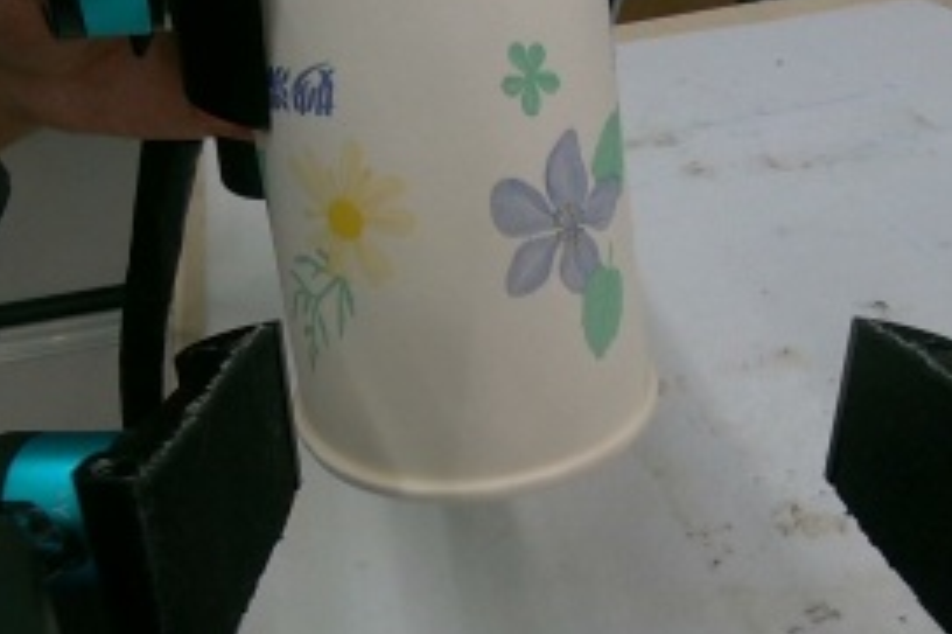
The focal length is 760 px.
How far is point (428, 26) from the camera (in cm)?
9.4
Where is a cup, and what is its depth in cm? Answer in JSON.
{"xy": [463, 253], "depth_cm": 10.5}
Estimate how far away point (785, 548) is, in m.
0.22
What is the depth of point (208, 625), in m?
0.08
